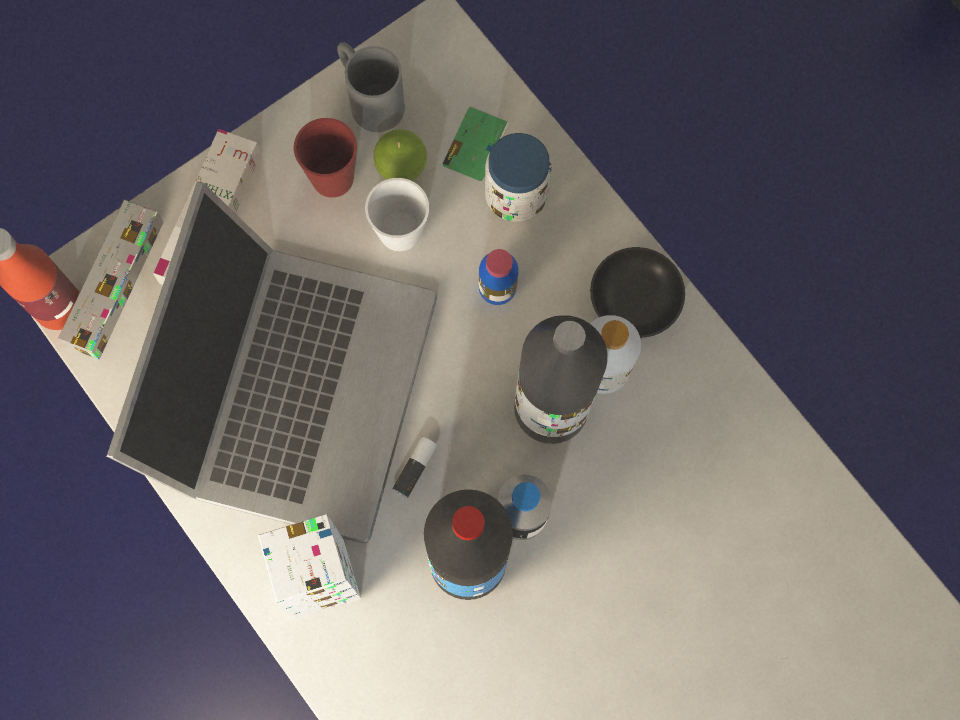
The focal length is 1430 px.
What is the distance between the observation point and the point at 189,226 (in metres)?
1.528

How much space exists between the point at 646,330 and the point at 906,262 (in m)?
1.188

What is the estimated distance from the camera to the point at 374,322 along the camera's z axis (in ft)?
5.547

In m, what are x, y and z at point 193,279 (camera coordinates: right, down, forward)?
(-0.312, -0.088, 1.552)

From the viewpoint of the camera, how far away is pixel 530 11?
2.823 metres

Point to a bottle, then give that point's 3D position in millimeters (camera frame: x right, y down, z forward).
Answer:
(559, 378), at (79, 18, 1422)

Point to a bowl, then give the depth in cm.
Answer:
(639, 289), 171.2 cm

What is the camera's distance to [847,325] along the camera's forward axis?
2664mm

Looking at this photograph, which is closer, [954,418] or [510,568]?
[510,568]

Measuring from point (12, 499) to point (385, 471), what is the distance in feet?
3.883

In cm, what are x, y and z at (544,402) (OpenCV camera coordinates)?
(6.7, 4.4, 147.9)

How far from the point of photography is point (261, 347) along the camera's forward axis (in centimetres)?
168.1

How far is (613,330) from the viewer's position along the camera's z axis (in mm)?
1554

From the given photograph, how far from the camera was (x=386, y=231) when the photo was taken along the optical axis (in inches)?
68.04

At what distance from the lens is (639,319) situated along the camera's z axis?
1.703 m

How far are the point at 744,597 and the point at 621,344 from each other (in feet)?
1.088

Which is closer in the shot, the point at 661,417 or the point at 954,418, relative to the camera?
the point at 661,417

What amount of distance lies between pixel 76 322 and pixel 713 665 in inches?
32.71

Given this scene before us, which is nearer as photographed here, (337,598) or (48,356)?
(337,598)
